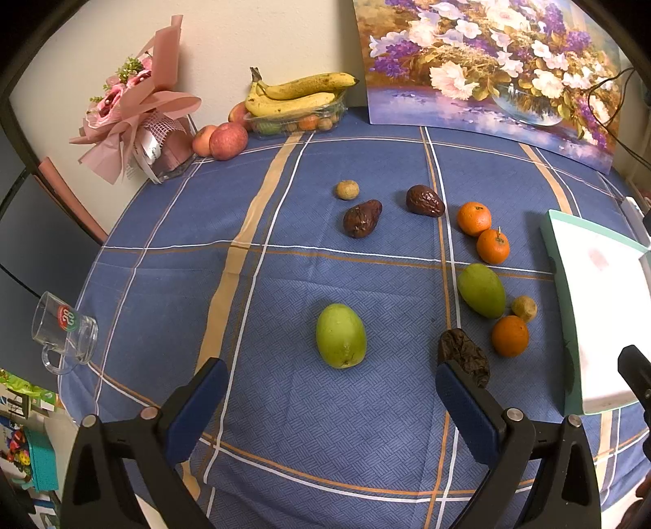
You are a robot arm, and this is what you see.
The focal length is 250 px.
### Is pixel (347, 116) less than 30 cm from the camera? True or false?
false

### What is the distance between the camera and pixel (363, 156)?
31.9 cm

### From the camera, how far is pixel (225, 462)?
16.5 cm

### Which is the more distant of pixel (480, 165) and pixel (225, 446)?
pixel (480, 165)

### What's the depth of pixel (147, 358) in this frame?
22.6 cm

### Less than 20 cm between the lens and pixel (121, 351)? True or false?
false

